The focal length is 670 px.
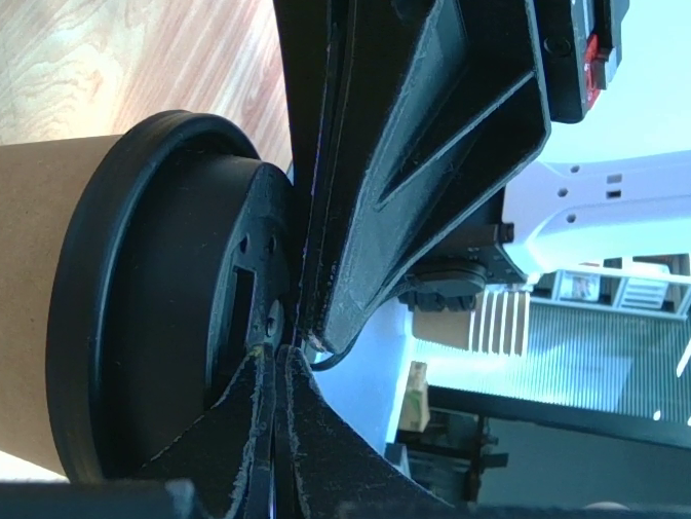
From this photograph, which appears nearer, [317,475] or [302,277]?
[317,475]

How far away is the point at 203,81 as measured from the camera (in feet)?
1.066

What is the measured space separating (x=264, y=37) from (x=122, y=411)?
12.53 inches

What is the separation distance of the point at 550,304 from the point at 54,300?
188.49 inches

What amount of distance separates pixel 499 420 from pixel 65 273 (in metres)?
4.502

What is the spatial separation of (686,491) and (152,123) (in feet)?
14.980

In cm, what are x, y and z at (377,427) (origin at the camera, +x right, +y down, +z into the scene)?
(3.8, 21.1, 84.1)

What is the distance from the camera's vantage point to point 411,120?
0.146 m

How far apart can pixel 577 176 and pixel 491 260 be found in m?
0.074

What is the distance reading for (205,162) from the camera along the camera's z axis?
0.129 meters

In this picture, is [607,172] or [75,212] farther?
[607,172]

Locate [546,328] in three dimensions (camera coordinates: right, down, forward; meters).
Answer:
(1.330, 0.464, 4.606)

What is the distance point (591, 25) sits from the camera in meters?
0.163

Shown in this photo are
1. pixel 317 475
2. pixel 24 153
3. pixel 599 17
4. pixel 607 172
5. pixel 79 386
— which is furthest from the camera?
pixel 607 172

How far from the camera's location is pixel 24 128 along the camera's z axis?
208mm

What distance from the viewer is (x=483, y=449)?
4219 millimetres

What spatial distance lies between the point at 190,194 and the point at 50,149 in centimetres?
3.7

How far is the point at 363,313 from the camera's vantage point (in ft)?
0.539

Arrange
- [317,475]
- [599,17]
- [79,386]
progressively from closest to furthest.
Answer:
[317,475] → [79,386] → [599,17]

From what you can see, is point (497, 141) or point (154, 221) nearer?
point (154, 221)

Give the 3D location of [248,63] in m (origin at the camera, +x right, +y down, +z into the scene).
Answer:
(-0.055, -0.110, 0.376)

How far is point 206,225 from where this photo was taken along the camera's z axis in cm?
11.8

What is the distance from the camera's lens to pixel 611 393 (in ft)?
14.220
